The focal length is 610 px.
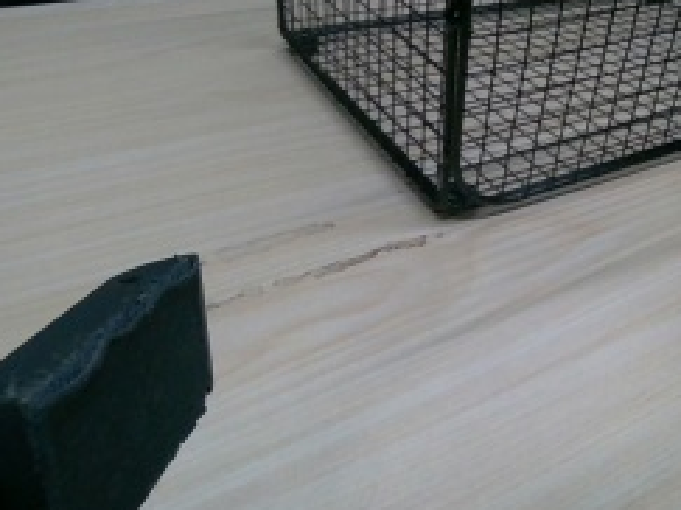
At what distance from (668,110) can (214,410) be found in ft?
0.927

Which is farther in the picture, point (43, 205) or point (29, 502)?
point (43, 205)

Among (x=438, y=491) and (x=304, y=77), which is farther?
(x=304, y=77)

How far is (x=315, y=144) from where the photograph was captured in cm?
29.9

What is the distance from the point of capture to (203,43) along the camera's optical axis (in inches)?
15.83

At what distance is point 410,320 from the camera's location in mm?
208

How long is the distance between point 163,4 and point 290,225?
0.291 m

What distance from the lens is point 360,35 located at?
39.6cm

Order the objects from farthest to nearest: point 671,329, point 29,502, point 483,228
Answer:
point 483,228, point 671,329, point 29,502

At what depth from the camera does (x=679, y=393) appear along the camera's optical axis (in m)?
0.176

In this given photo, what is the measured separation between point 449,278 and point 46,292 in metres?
0.141

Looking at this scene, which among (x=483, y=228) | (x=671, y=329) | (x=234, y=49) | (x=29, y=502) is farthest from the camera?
(x=234, y=49)

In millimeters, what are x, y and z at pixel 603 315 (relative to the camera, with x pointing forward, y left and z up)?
(205, -93, -22)

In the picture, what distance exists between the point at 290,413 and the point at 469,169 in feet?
0.464

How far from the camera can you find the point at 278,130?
1.015ft

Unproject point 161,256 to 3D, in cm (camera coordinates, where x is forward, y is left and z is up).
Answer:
(24.0, 6.5, 0.0)

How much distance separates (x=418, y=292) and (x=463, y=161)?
86 mm

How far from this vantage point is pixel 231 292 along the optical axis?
0.735 ft

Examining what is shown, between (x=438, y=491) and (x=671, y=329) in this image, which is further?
(x=671, y=329)

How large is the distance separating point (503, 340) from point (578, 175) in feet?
0.339

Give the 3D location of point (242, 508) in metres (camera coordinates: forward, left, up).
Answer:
(0.160, 0.024, -0.064)

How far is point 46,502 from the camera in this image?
0.060 meters

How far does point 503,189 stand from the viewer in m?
0.255
